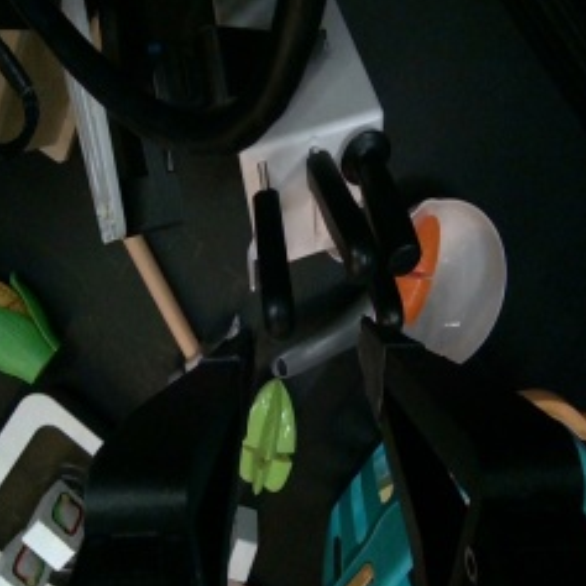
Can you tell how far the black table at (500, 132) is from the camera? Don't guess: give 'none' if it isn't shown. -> Approx. 31.9 cm.
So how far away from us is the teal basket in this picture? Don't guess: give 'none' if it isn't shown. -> Approx. 27.2 cm.
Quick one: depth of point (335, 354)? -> Approx. 32.3 cm.
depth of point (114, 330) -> Approx. 32.6 cm.
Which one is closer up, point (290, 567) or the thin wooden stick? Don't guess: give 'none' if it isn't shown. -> The thin wooden stick.
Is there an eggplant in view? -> No.
